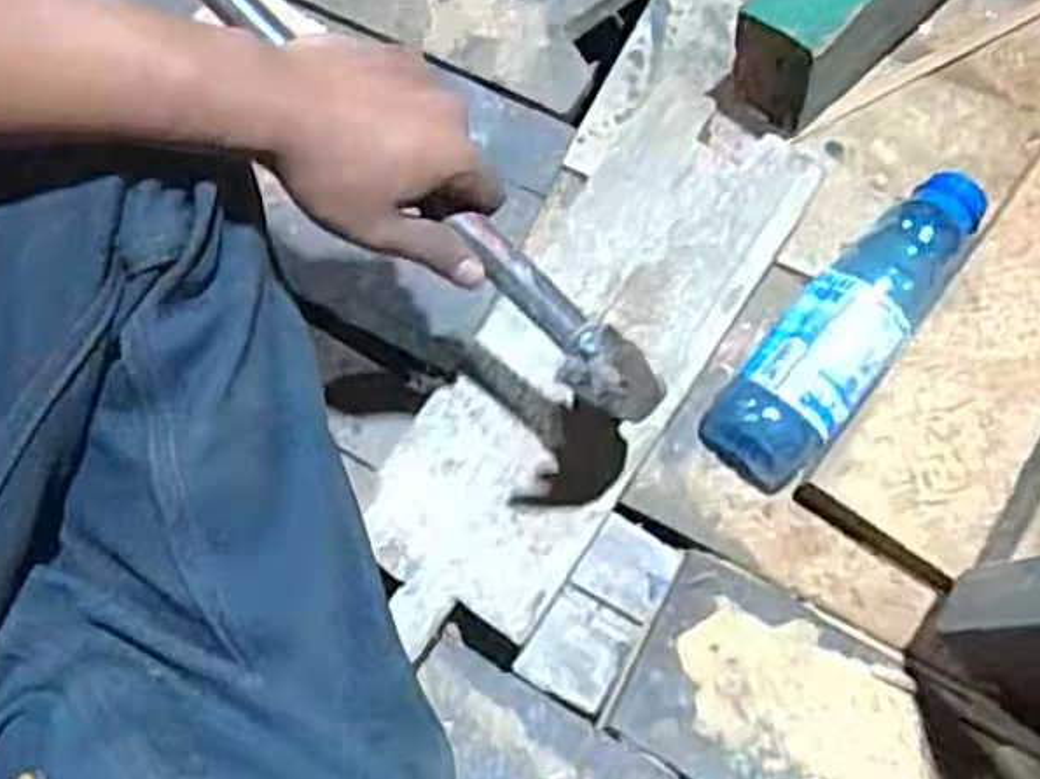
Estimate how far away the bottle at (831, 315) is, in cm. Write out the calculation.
Edge pixels: (963, 174), (733, 473)
True size ≈ 21.9 cm
Apparent size = √((963 - 733)² + (473 - 174)²) = 377 px
Focal length ≈ 1100 px
Depth = focal length × true size / apparent size = 1100 × 21.9 / 377 = 63.9 cm
